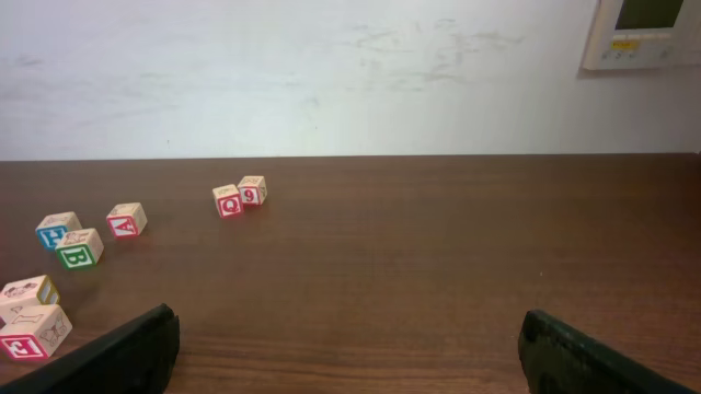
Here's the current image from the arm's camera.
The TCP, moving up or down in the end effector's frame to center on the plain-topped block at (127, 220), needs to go 0.130 metres down.
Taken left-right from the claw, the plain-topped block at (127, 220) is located 0.264 metres to the left.
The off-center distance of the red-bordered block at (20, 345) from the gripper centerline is 0.255 metres to the left.
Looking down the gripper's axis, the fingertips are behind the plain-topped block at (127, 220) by 0.297 metres.
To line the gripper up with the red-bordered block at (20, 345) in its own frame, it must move 0.148 metres down.
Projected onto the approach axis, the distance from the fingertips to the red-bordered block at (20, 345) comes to 0.128 metres.
